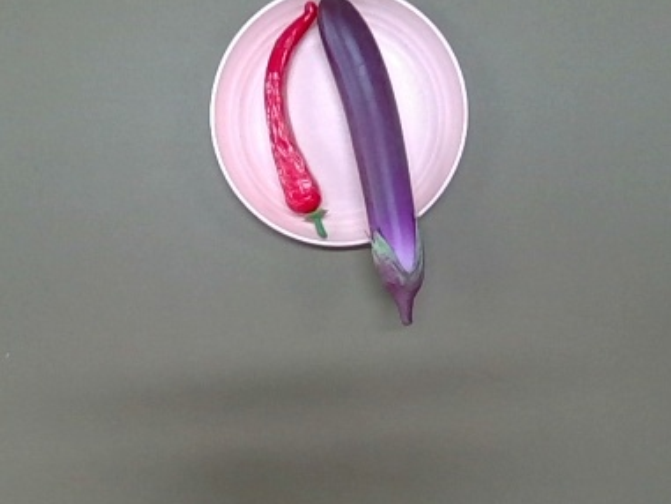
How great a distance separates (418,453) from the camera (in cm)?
57.0

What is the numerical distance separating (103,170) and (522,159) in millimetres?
338

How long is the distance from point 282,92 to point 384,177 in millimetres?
109

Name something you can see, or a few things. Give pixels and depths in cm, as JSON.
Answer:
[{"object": "pink plate", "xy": [435, 97], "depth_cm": 54.5}]

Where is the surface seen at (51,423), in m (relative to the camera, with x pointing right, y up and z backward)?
(-0.241, -0.146, -0.557)

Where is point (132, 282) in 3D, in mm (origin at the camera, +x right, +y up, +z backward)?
(-167, -26, -555)

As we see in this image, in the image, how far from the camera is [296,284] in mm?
560

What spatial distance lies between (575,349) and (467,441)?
117 mm

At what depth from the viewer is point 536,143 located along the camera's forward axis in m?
0.56

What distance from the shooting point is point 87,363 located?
55.6 cm

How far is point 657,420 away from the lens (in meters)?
0.58

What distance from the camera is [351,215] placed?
551mm

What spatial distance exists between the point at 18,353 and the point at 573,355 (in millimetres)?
463

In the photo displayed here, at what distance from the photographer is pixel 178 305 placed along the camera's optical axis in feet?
1.83

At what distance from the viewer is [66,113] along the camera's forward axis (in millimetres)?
546
